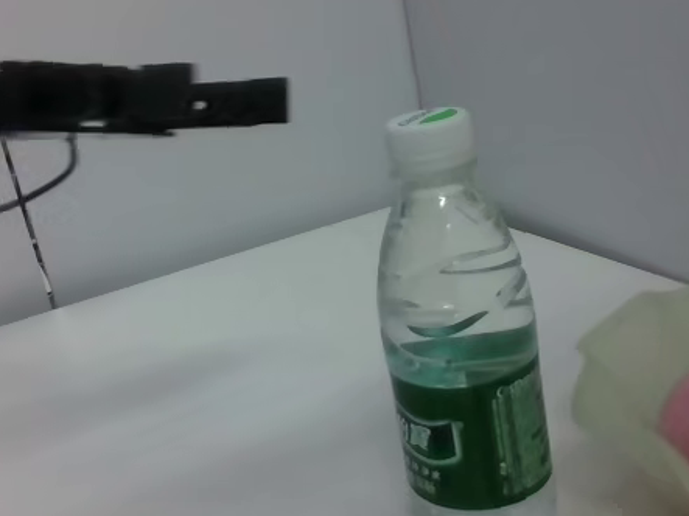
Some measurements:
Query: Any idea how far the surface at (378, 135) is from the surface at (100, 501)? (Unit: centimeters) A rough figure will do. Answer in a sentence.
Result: The direct distance between the surface at (378, 135) and the surface at (100, 501) works out to 49 cm.
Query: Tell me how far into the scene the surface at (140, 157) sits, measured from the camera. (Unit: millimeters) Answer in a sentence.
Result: The surface at (140, 157) appears at a camera distance of 791 mm.
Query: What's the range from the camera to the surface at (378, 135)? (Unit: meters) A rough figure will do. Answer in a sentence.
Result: The distance between the lens and the surface at (378, 135) is 0.88 m.
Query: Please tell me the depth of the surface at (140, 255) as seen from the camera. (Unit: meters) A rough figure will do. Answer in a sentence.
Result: Along the camera's viewing axis, the surface at (140, 255) is 0.81 m out.
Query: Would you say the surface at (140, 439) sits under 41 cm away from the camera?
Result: no
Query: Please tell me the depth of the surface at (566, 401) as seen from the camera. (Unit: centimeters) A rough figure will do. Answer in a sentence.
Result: From the lens, the surface at (566, 401) is about 49 cm away.
